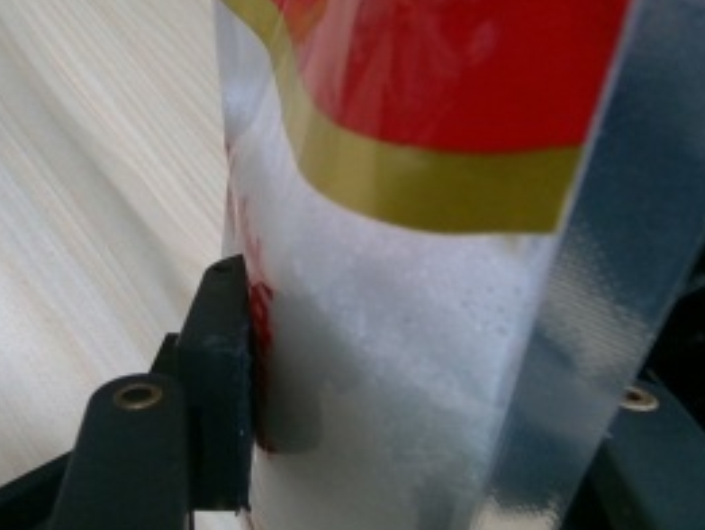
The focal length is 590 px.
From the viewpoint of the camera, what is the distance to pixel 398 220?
0.183 feet

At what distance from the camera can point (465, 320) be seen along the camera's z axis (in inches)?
2.22

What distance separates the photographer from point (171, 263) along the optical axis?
0.271 metres

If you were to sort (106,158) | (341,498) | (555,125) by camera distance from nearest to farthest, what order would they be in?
(555,125) → (341,498) → (106,158)

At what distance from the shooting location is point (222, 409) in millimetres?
76

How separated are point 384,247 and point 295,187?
15mm

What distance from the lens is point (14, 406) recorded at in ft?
0.634

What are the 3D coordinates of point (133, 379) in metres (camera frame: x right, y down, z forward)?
(-0.028, 0.015, 0.072)

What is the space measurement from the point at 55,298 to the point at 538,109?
0.730 ft

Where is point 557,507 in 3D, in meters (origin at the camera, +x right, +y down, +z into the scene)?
(0.022, 0.027, 0.067)

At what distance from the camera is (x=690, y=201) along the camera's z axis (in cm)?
5.0

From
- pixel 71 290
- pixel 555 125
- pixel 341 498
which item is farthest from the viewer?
pixel 71 290

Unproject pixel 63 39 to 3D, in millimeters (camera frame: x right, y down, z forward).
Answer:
(-154, -120, 298)

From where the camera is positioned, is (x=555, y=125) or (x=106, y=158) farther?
(x=106, y=158)

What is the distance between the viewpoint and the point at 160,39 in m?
0.354

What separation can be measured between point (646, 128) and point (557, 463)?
0.036 m

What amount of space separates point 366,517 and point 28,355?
0.583 ft

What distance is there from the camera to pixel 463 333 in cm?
5.7

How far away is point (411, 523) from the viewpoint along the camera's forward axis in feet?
0.231

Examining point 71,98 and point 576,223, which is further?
point 71,98

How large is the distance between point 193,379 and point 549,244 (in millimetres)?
48

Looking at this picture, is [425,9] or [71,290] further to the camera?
[71,290]
